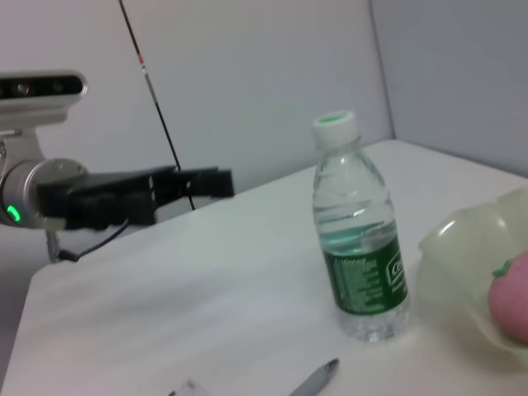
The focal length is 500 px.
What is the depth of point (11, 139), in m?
0.382
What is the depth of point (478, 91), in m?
0.629
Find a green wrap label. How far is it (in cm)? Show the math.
Pixel: (368, 276)
Edge pixels: (332, 286), (403, 272)
Size in pixels = sqrt((403 - 332)^2 + (286 - 272)^2) = 72 px
Real size: about 5.5 cm
Depth = focal length * real size / size in pixels = 500 * 5.5 / 72 = 38.2 cm
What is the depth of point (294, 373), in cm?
39.0
